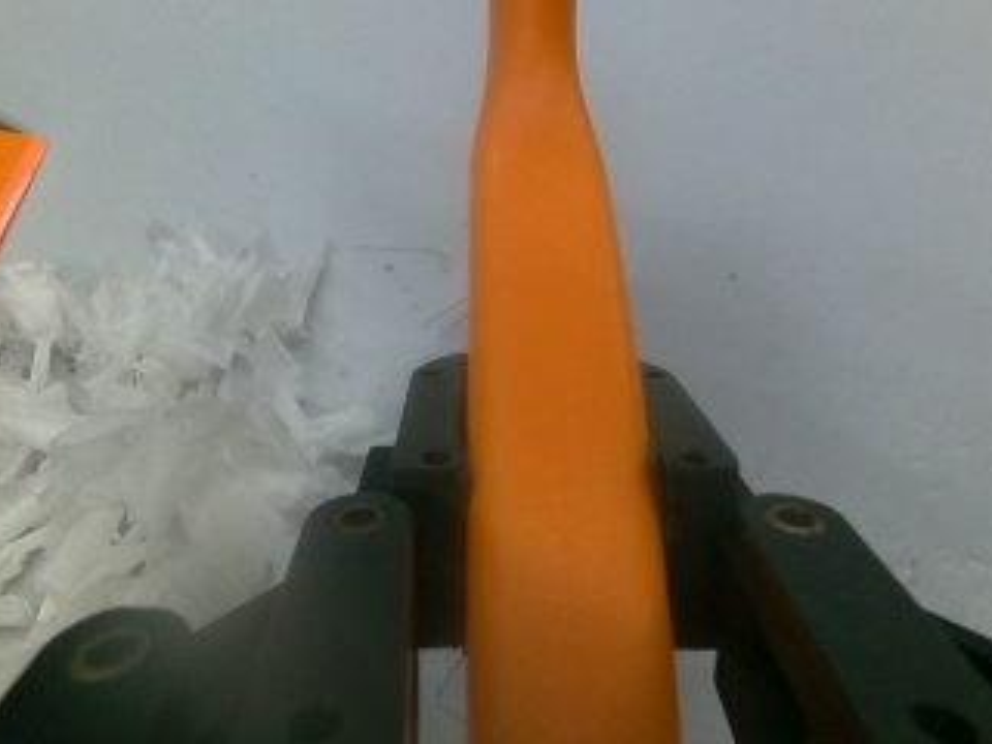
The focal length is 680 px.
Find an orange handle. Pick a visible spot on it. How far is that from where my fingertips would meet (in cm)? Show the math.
Where the fingertips would meet: at (532, 410), depth ≈ 11.2 cm
Orange handle: at (568, 627), depth ≈ 7.2 cm
Ahead = object depth - fingertip depth = 7.2 - 11.2 = -4.0 cm
Right of the fingertips ≈ 0.1 cm
Down from the fingertips ≈ 2.1 cm
Distance = √(ahead² + right² + down²) = √((-4.0)² + 0.1² + 2.1²) = 4.5 cm
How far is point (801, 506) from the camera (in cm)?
7.2
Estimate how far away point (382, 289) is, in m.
0.176
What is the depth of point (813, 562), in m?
0.063
